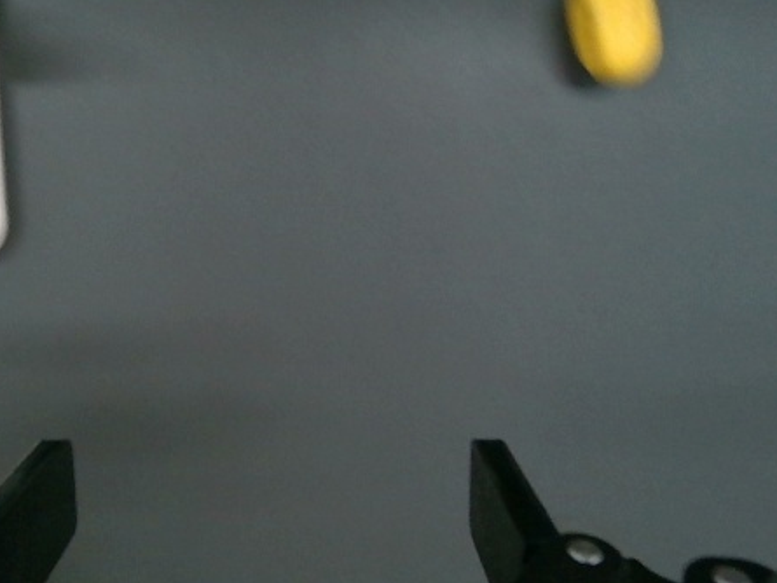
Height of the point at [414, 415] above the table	0.0 centimetres
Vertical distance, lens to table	49.9 centimetres
